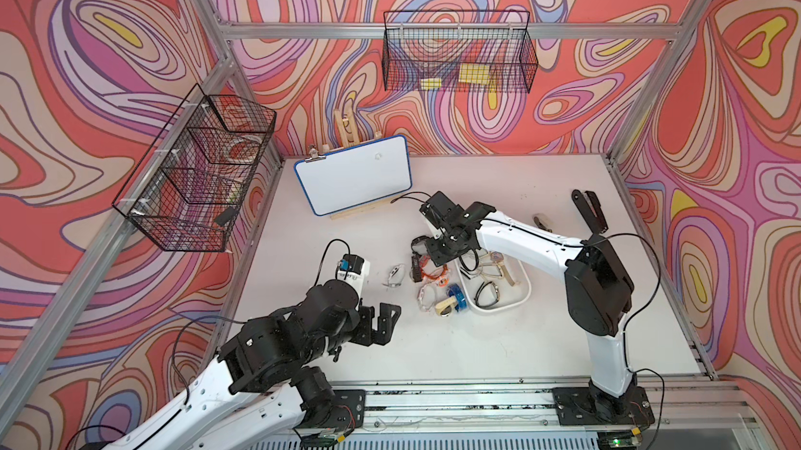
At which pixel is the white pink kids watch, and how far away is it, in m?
(425, 296), 0.905 m
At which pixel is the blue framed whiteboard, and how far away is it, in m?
(352, 176), 0.912 m
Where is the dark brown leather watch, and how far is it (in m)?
(416, 268), 0.906 m
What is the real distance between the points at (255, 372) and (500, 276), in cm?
62.8
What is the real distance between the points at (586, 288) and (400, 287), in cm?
53.8
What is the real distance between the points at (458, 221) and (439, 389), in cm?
39.8
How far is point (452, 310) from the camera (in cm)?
88.4
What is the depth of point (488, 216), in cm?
64.6
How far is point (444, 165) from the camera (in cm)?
125.9
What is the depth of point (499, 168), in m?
1.267
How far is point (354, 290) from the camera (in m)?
0.536
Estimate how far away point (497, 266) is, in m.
0.935
